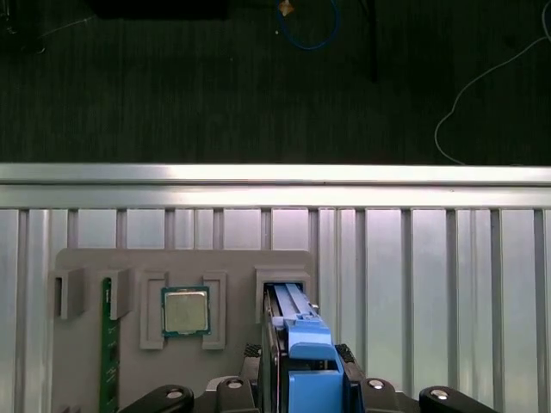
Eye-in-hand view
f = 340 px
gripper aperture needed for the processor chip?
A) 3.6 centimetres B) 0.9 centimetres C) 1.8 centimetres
A) 3.6 centimetres
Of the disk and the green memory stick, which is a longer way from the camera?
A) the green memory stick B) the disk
A) the green memory stick
